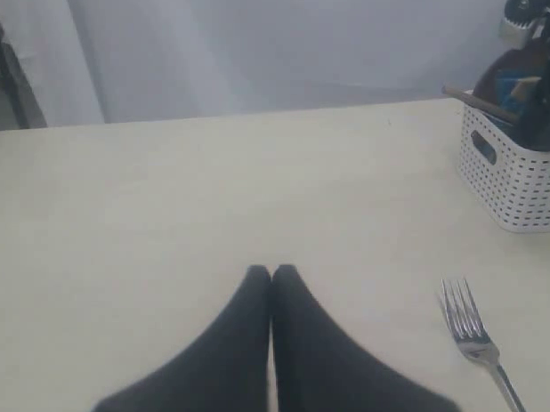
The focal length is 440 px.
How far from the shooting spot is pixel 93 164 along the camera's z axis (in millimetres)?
593

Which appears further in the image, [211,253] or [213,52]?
[213,52]

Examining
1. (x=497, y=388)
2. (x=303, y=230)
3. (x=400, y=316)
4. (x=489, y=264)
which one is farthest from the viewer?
(x=303, y=230)

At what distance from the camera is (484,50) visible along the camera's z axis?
71.4 centimetres

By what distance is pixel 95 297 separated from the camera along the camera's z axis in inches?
15.61

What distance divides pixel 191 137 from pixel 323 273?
0.34 metres

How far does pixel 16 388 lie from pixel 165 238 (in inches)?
7.09

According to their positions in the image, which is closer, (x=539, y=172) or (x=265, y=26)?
(x=539, y=172)

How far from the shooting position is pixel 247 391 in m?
0.06

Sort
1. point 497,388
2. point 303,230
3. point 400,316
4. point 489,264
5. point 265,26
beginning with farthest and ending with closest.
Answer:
point 265,26
point 303,230
point 489,264
point 400,316
point 497,388

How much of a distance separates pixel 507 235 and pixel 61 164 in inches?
21.63

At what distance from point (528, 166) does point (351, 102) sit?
0.40m

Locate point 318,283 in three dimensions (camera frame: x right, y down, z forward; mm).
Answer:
(39, 70, 398)

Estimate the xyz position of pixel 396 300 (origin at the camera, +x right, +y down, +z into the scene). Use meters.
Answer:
(0.103, 0.080, 0.377)

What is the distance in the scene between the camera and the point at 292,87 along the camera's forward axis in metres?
0.72

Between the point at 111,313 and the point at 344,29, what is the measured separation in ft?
1.74

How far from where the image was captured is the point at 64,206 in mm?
515

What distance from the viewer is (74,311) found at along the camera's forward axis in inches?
15.12

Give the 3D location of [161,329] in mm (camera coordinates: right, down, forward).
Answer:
(-93, 101, 365)

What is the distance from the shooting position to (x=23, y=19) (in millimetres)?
608

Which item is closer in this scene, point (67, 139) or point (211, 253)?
point (211, 253)

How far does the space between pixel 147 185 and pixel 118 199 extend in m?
0.04

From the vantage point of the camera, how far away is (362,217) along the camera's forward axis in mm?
472
